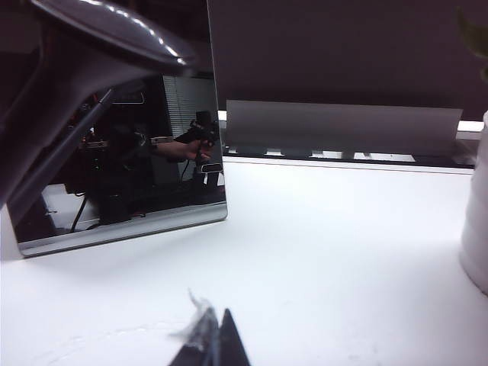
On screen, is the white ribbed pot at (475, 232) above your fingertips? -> Yes.
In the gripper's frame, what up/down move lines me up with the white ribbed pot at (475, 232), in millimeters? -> Move 95 millimeters down.
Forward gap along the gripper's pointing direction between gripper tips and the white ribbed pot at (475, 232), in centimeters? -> Something like 16.8 centimeters.
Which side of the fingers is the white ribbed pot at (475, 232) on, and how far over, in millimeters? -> Estimate: 193 millimeters to the right.
